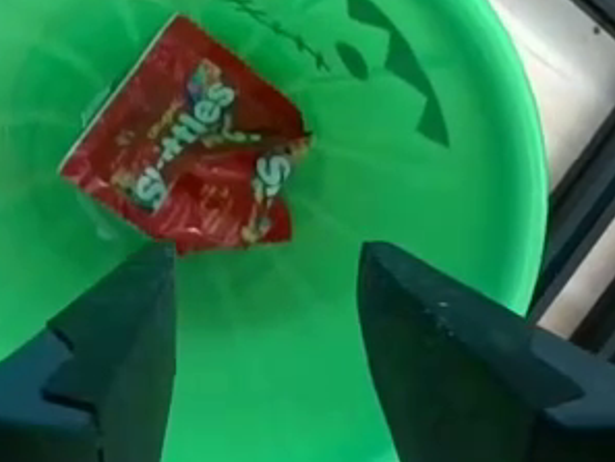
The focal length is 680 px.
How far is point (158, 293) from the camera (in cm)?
8.4
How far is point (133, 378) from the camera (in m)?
0.068
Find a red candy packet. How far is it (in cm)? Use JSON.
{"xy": [187, 154], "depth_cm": 26.6}
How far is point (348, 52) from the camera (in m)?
0.216
